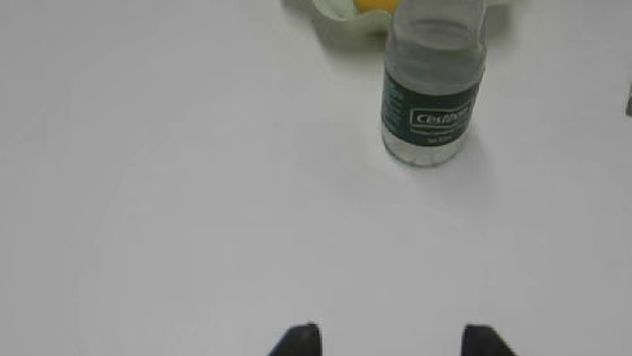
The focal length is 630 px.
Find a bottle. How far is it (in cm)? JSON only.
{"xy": [436, 50], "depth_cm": 35.5}
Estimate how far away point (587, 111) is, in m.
0.484
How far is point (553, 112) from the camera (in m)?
0.481
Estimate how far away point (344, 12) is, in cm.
51.6
